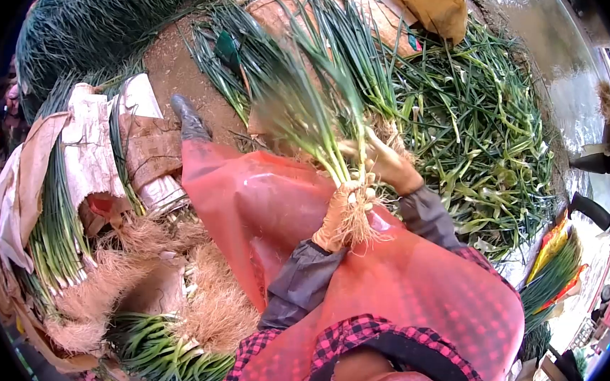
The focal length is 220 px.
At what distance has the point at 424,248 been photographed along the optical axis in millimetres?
286

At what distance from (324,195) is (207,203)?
237 millimetres

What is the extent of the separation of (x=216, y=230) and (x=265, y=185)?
147 millimetres

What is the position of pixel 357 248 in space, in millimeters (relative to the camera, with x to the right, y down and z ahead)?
(89, 99, 357)

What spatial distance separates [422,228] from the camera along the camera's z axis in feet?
1.245

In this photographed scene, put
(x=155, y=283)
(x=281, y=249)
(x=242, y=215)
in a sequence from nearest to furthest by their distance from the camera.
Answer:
(x=242, y=215)
(x=281, y=249)
(x=155, y=283)

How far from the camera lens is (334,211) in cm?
37.7

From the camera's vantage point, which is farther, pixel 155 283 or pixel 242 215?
pixel 155 283

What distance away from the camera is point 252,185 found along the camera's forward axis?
38.8 cm

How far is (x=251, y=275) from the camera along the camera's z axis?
439mm

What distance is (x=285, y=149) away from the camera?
69.9cm

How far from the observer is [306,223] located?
40.4cm

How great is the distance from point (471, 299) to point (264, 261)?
375 mm

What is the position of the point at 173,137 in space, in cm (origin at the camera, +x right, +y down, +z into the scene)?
(-50.0, -20.0, 70.4)

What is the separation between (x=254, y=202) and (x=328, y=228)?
5.52 inches

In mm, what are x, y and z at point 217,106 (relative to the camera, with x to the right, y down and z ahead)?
(-338, -323, 755)

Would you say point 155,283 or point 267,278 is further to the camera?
point 155,283

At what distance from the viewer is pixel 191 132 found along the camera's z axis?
1.992 feet

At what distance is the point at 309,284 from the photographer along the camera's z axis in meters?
0.351

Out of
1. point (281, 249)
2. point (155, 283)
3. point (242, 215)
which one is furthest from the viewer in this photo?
point (155, 283)

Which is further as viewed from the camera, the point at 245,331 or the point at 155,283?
the point at 155,283

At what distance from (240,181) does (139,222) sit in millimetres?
328

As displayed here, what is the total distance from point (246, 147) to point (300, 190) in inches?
17.62
